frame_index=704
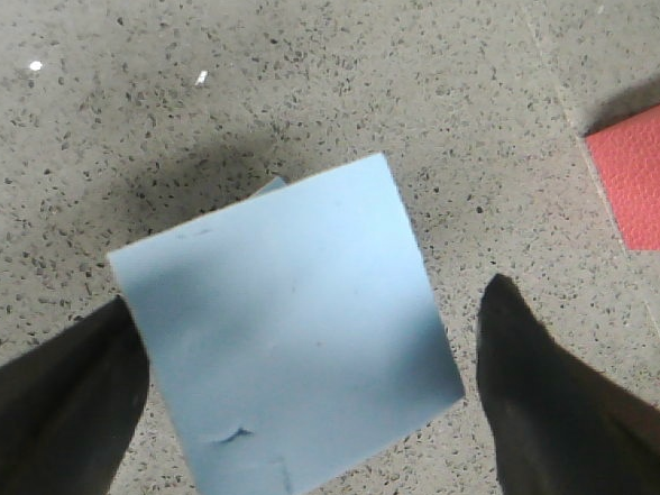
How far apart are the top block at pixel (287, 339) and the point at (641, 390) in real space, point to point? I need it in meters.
Close to 0.236m.
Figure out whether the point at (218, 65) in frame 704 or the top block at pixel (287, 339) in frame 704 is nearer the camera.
The top block at pixel (287, 339) in frame 704.
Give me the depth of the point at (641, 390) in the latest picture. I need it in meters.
The point at (641, 390) in the latest picture sits about 0.277m away.
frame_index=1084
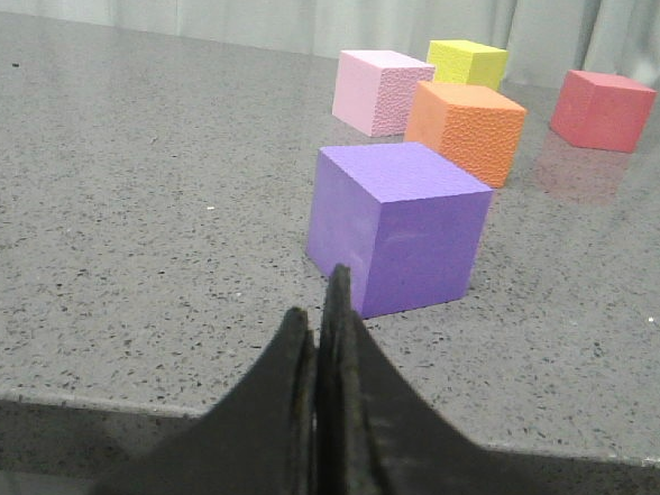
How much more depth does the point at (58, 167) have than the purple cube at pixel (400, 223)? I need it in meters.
0.111m farther.
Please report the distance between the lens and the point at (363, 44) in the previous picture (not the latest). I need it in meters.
0.241m.
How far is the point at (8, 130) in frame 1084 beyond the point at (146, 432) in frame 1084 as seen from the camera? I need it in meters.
The gap is 0.186m.
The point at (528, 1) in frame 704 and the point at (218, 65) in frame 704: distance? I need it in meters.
Close to 0.152m.
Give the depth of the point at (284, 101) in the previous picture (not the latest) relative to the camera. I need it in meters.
That's 0.232m.
